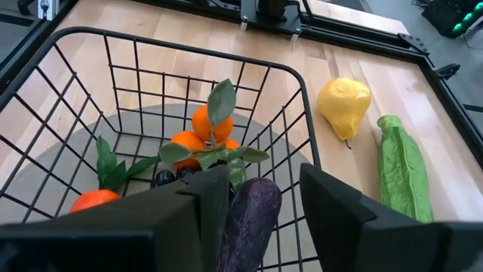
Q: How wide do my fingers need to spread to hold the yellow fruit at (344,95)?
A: Around 7.1 cm, I'd say.
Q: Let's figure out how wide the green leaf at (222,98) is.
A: 2.8 cm wide.
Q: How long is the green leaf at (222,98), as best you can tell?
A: Somewhere around 4.0 cm.
